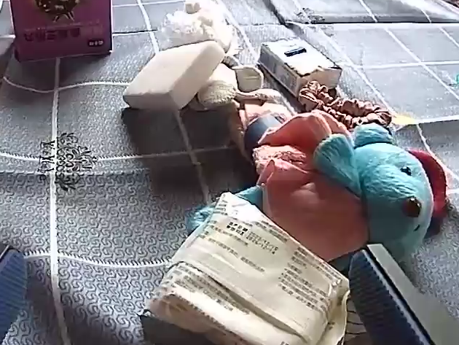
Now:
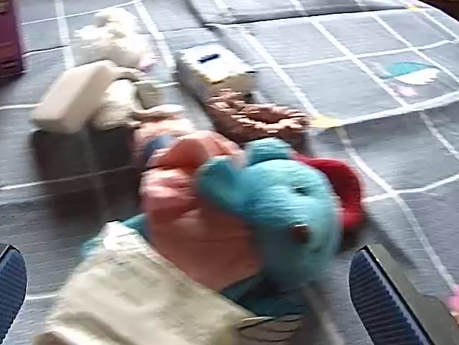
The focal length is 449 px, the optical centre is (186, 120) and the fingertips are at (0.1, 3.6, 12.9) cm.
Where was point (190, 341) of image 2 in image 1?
[307, 307]
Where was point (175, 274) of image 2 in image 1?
[291, 243]
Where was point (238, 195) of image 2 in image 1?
[354, 170]
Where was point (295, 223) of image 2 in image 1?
[408, 197]
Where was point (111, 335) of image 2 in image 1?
[233, 299]
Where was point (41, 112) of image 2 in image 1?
[140, 88]
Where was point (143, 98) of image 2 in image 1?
[240, 82]
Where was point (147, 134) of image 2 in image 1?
[251, 115]
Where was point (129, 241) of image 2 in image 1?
[244, 210]
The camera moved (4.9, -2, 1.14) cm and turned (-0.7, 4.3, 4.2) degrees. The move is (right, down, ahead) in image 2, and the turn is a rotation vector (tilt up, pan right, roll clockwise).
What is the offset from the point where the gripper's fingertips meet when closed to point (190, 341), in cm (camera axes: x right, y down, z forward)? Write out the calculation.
Same point in image 1: (307, 307)
Lens distortion: too large to triangulate
Estimated depth ≈ 19.5 cm
Right of the camera ≈ 0.2 cm
Down from the camera ≈ 10.5 cm
From the fingertips = (right, down, depth) − fingertips = (0.2, 10.5, 19.5) − (0.1, 3.6, 12.9) = (0.1, 6.9, 6.6) cm
Between the fingers? no
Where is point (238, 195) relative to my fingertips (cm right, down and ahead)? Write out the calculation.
Same point in image 1: (354, 170)
Lens distortion: too large to triangulate
Estimated depth ≈ 23.5 cm
Right of the camera = (x − centre x) × depth ÷ focal length = (238 − 186) × 23.5 ÷ 449 = 2.7 cm
Down from the camera = (y − centre y) × depth ÷ focal length = (195 − 120) × 23.5 ÷ 449 = 3.9 cm
From the fingertips = (right, down, depth) − fingertips = (2.7, 3.9, 23.5) − (0.1, 3.6, 12.9) = (2.6, 0.3, 10.6) cm
Between the fingers? no
